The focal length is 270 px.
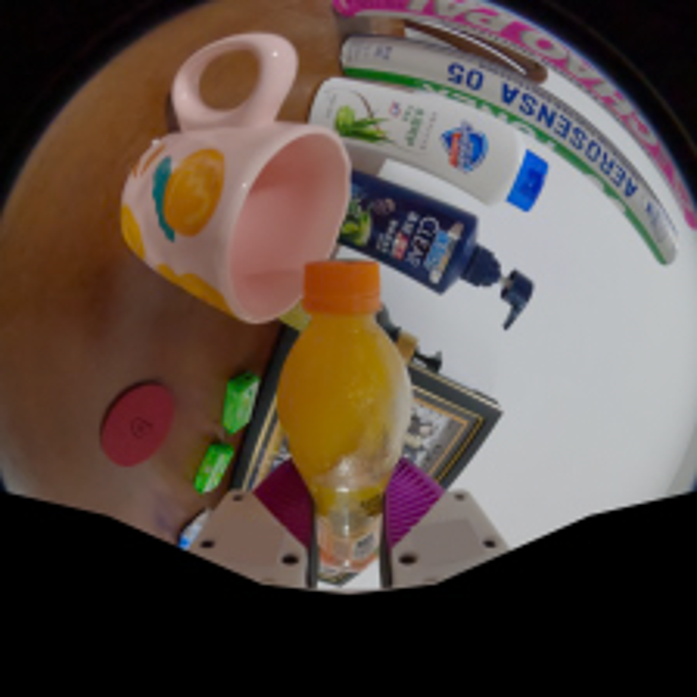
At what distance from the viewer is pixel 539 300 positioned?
0.391 m

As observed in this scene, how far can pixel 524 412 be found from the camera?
42.5cm

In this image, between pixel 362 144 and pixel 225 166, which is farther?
pixel 362 144

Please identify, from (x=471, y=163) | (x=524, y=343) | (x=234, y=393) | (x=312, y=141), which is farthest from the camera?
(x=524, y=343)

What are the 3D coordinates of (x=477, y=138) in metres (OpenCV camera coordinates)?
(0.097, -0.158, 0.140)

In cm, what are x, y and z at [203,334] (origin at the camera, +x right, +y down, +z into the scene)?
(-13.5, -1.2, 22.5)

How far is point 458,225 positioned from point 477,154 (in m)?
0.065

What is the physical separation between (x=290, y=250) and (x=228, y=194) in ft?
0.289

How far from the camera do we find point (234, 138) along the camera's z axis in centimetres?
6.8

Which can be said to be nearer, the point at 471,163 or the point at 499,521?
the point at 471,163

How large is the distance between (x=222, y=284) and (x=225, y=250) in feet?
0.045

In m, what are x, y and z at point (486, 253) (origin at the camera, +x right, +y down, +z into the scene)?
(0.120, -0.082, 0.207)

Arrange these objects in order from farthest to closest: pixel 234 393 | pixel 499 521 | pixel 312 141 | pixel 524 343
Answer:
pixel 499 521, pixel 524 343, pixel 234 393, pixel 312 141

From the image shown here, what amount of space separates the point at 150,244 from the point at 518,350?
504 mm

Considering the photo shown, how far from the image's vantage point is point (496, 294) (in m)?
0.407

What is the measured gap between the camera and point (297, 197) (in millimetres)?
143

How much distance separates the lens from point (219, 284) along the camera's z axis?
3.26 inches

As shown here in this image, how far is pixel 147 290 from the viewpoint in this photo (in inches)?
5.55

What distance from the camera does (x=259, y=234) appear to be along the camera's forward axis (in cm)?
15.5

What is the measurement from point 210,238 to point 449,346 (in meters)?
0.424

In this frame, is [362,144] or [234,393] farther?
[234,393]

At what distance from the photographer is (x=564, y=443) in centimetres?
41.2

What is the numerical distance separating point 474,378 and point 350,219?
1.144ft
